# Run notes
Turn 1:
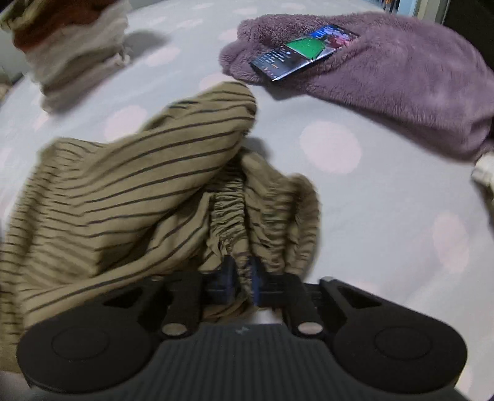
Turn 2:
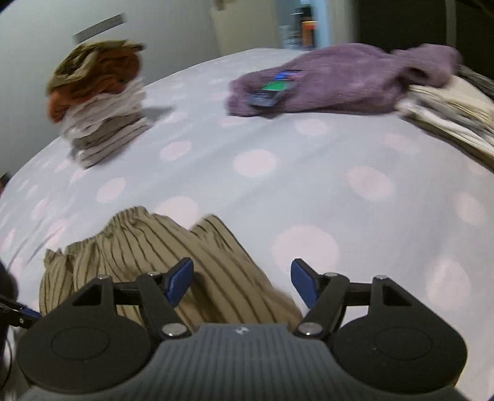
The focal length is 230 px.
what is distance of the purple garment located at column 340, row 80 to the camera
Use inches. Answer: Estimated at 18.1 inches.
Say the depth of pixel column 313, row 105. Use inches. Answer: It's 19.1 inches away.
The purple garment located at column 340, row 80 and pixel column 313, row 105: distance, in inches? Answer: Best guess: 3.9 inches.
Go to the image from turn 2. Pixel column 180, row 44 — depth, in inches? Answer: The depth is 62.2 inches.
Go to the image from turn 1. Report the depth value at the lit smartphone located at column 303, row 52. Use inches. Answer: The lit smartphone located at column 303, row 52 sits about 10.8 inches away.
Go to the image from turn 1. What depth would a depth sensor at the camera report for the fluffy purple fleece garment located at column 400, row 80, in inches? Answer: Close to 8.8 inches.
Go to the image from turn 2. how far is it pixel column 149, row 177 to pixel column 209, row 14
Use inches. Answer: It's about 78.2 inches.
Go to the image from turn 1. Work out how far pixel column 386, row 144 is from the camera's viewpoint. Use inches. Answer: Its depth is about 9.8 inches.
